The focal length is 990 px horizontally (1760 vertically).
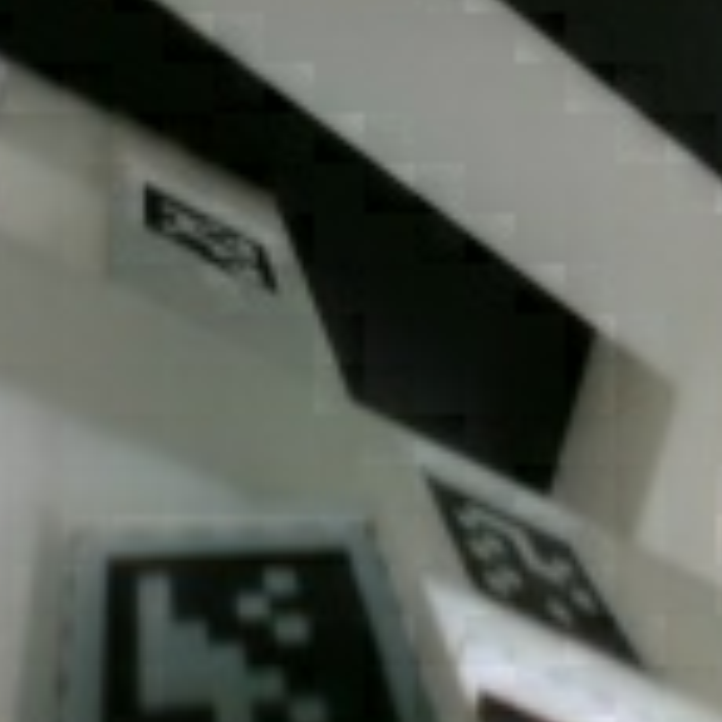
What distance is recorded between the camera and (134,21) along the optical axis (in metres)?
0.172

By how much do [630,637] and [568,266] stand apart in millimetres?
60

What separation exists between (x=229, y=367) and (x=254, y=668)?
38mm

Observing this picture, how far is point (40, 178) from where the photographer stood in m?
0.149

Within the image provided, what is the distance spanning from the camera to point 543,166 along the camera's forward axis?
0.533 ft

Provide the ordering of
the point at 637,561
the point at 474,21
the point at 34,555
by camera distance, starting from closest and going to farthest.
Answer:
the point at 34,555 → the point at 637,561 → the point at 474,21

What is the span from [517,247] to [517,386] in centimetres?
3.6

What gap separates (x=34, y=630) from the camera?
75 millimetres

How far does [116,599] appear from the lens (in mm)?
79

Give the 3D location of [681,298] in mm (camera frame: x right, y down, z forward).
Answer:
(54, -6, 170)

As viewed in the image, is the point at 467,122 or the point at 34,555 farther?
the point at 467,122

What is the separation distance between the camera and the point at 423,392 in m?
0.194

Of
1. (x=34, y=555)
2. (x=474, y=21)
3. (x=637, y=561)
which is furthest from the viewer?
(x=474, y=21)

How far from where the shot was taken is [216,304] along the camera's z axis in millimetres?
133

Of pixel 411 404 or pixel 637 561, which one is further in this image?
pixel 411 404

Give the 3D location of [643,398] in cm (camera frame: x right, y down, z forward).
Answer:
(5.0, 0.4, 17.9)

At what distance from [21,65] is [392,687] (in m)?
0.122

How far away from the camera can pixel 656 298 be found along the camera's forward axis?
17.0 cm

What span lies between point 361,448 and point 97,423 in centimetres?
3.4

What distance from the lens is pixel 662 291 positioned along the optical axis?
170 millimetres

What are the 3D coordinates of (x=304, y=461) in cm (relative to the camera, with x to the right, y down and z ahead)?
(-0.6, 0.6, 10.2)

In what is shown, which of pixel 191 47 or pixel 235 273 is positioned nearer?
pixel 235 273
